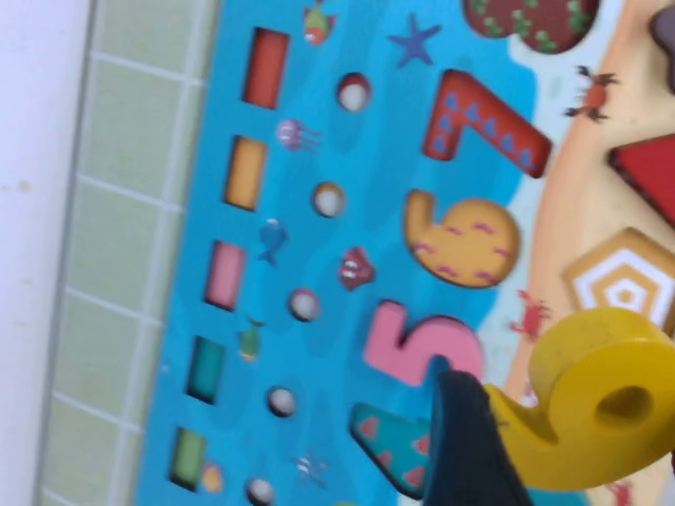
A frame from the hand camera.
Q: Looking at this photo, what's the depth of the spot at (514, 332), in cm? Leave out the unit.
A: 21.4
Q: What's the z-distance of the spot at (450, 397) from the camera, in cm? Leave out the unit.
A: 10.2
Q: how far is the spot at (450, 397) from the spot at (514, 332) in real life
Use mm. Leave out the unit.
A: 119
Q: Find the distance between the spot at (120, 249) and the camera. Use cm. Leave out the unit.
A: 27.6
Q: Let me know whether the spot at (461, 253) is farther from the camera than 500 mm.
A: no
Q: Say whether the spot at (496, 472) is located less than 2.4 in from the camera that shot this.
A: no
